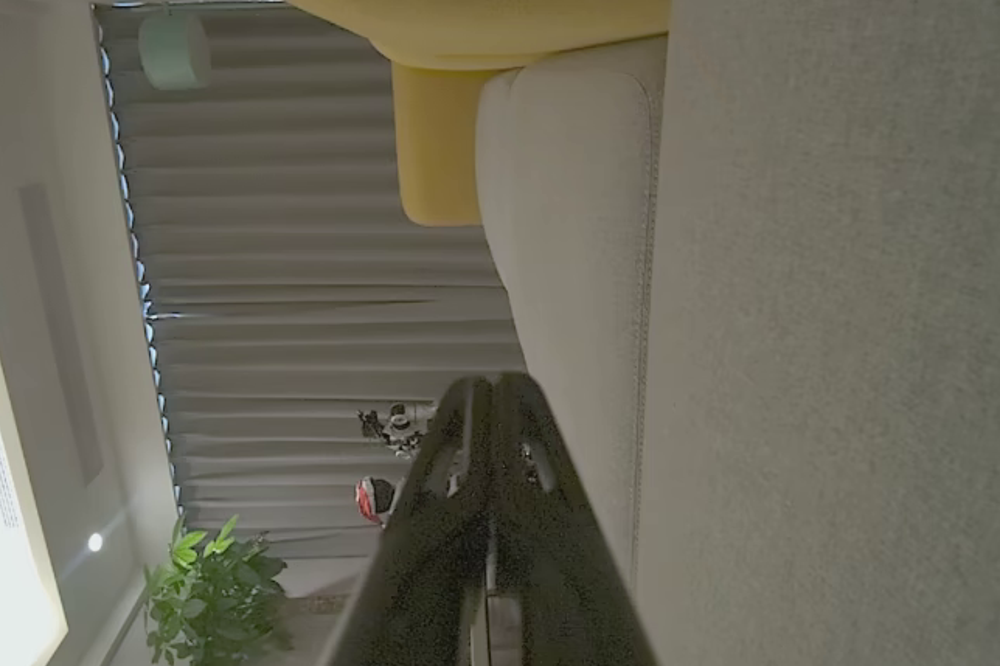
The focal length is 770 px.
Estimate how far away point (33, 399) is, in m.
3.488
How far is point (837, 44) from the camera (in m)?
0.212
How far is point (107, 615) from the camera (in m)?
4.051
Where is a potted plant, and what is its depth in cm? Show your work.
Pixel: (213, 612)
Endpoints: (154, 662), (267, 549)
Size in the image = √((267 − 154)² + (662 − 549)²) = 160 px
Actual size ≈ 75.8 cm
Depth = focal length × actual size / size in the image = 770 × 75.8 / 160 = 364.8 cm
